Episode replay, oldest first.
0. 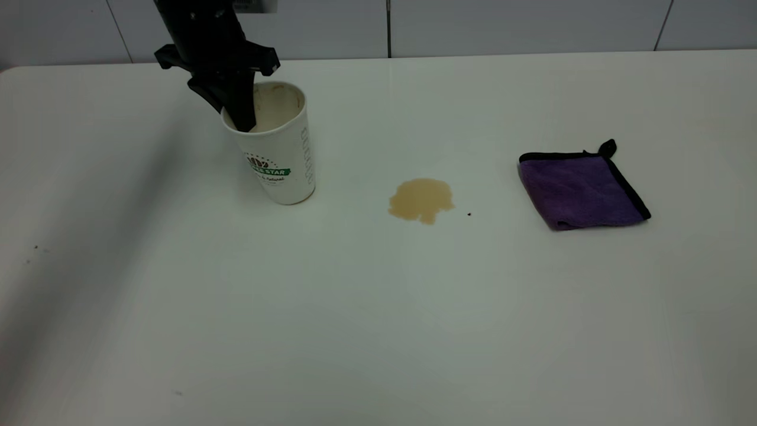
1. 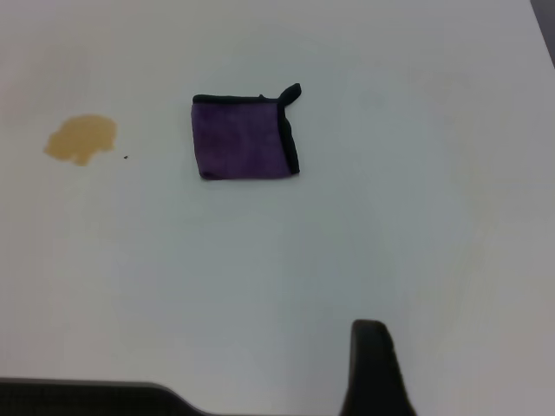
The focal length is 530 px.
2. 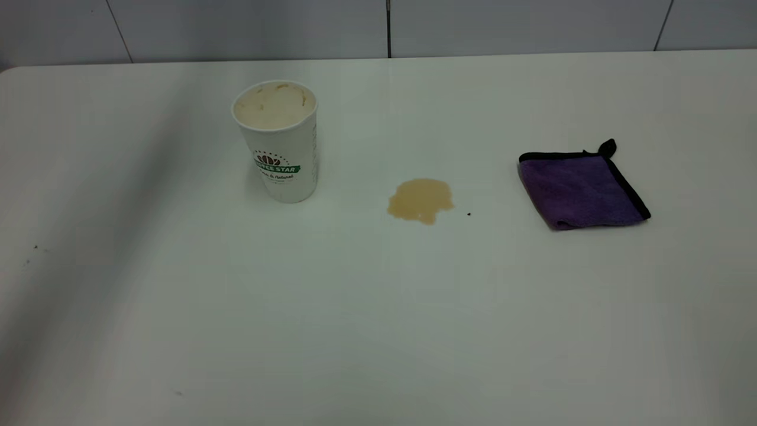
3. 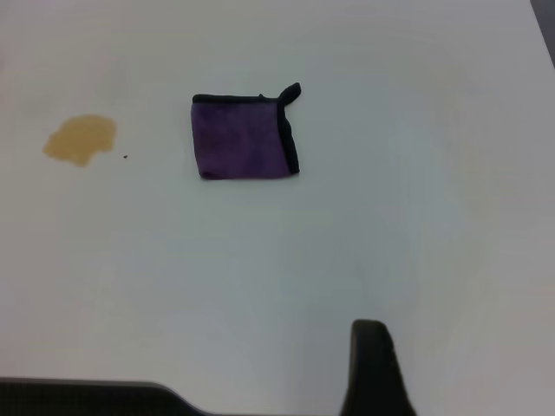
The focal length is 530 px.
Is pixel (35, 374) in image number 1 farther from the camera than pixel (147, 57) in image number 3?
No
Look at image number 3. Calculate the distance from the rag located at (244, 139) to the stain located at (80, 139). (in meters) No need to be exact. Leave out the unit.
0.19
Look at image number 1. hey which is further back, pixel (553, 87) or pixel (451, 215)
pixel (553, 87)
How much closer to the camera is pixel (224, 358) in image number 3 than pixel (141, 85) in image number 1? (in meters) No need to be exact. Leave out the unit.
0.18
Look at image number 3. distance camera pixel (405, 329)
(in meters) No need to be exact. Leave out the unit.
0.49
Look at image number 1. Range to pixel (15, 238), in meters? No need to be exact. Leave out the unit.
0.54
